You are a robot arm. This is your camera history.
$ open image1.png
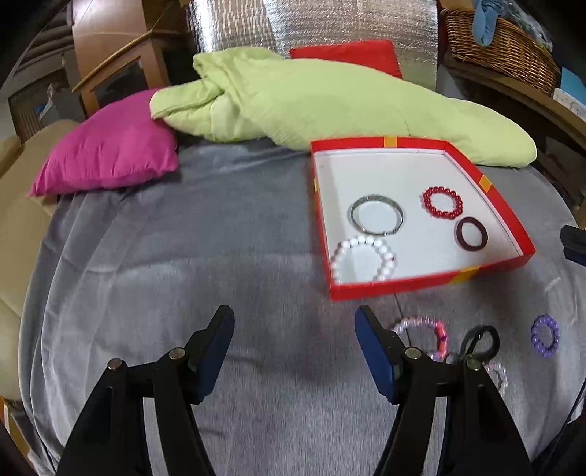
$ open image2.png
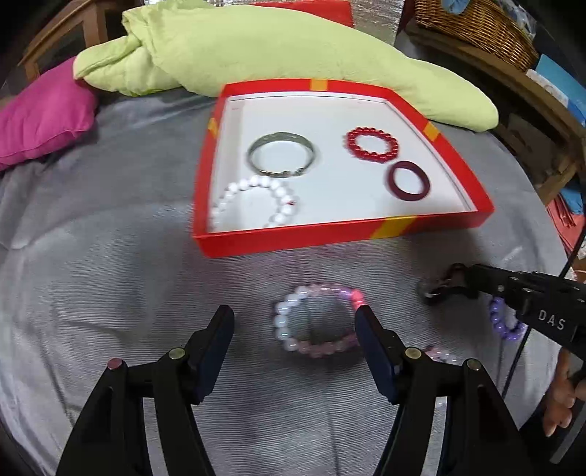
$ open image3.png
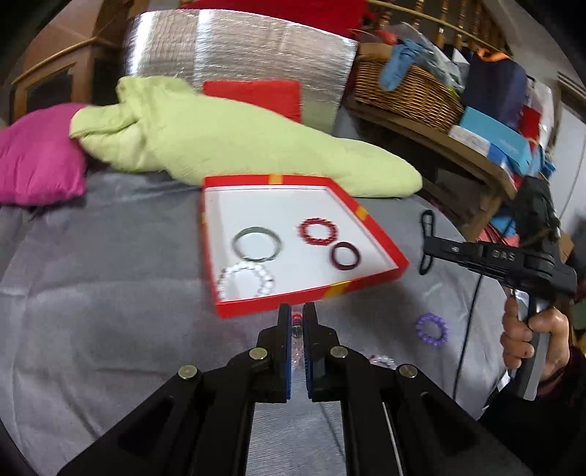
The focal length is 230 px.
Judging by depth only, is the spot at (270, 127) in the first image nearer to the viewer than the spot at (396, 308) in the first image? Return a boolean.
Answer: false
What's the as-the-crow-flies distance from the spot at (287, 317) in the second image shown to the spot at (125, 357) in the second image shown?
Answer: Close to 11cm.
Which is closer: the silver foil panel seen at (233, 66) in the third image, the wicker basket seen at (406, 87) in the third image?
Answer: That's the wicker basket.
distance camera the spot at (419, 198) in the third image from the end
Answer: Estimated at 26cm.
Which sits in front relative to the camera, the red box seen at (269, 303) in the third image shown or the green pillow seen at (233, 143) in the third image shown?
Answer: That would be the red box.
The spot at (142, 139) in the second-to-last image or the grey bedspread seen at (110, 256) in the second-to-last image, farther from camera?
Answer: My answer is the spot at (142, 139) in the second-to-last image.
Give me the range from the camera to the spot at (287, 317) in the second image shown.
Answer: Close to 13cm.
